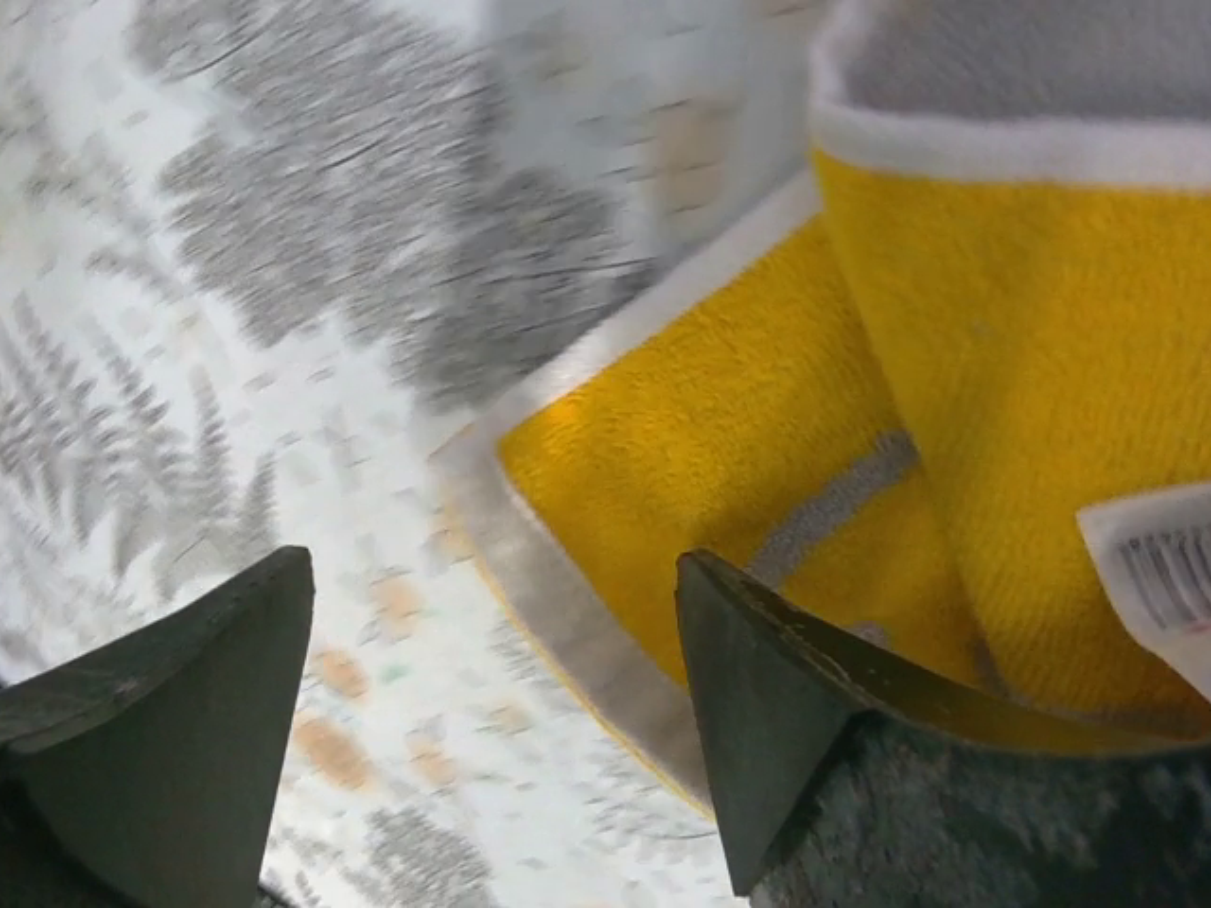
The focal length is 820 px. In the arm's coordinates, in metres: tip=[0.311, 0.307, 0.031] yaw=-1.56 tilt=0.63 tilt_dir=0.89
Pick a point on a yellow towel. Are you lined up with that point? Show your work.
Yellow towel: pixel (1013, 341)
Spot straight below the gripper: (553, 497)
Error right in the image ≈ 0.071 m
Error up in the image ≈ 0.050 m
Image right, in the arm's axes = (cos(yaw), sin(yaw)) = (cos(-1.56), sin(-1.56)) = (0.011, -1.000)
Image up, in the arm's axes = (-sin(yaw), cos(yaw)) = (1.000, 0.011)
Move = error right · image right + error up · image up = 0.071 · (0.011, -1.000) + 0.050 · (1.000, 0.011) = (0.051, -0.070) m
Target = tip + move = (0.311, 0.307) + (0.051, -0.070) = (0.362, 0.237) m
Length of the move = √(0.051² + (-0.070)²) = 0.087 m
Lined up (within 0.02 m)? 0.087 ≥ 0.02, so no
